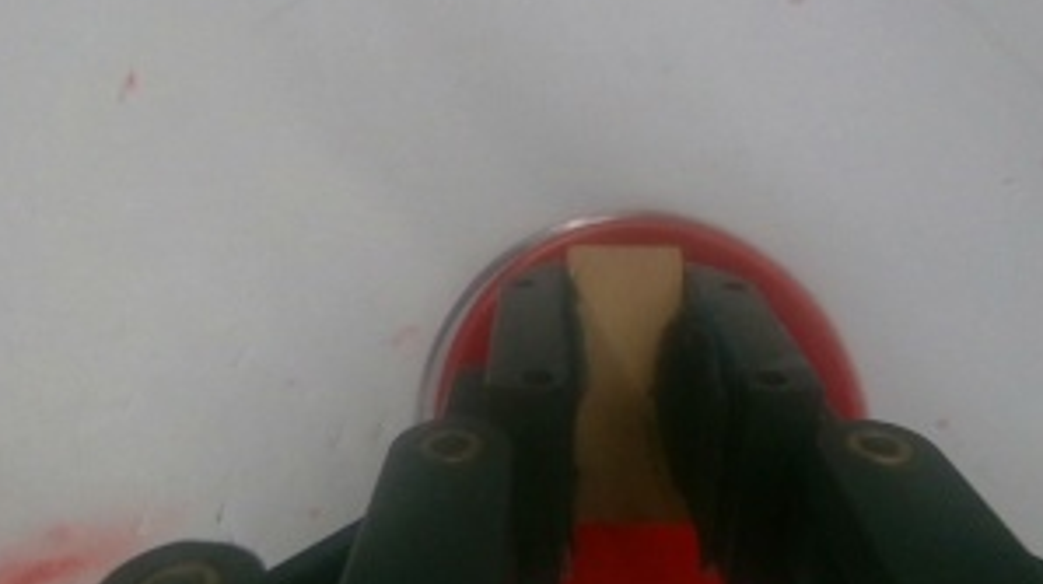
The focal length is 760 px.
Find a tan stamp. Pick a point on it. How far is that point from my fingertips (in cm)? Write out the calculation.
Where the fingertips would meet: pixel (618, 365), depth ~ 11.2 cm
Tan stamp: pixel (624, 347), depth ~ 9.9 cm
Forward = object depth - fingertip depth = 9.9 - 11.2 = -1.3 cm
Right of the fingertips ~ 0.0 cm
Down from the fingertips ~ -0.3 cm
Distance = sqrt(forward**2 + right**2 + down**2) = sqrt((-1.3)**2 + 0.0**2 + (-0.3)**2) = 1.3 cm
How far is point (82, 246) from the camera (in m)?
0.136
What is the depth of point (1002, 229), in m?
0.169
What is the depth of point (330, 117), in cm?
15.0
